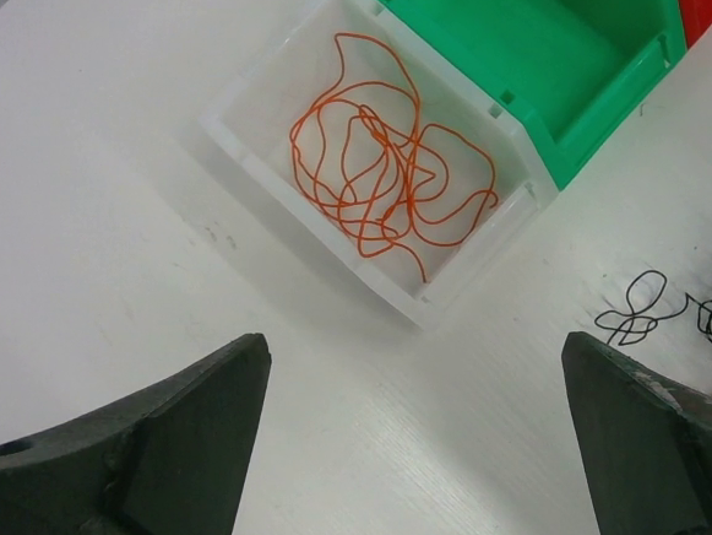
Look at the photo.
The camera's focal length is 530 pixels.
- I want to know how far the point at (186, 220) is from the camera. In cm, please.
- 39.3 cm
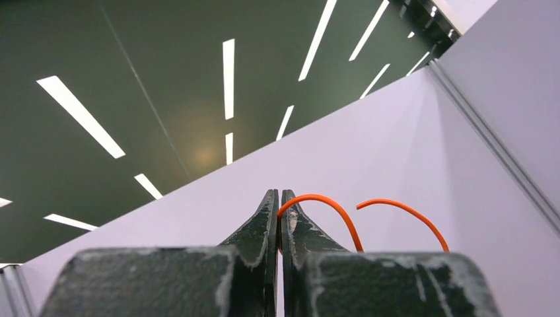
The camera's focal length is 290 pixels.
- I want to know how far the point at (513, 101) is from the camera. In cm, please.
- 75.9 cm
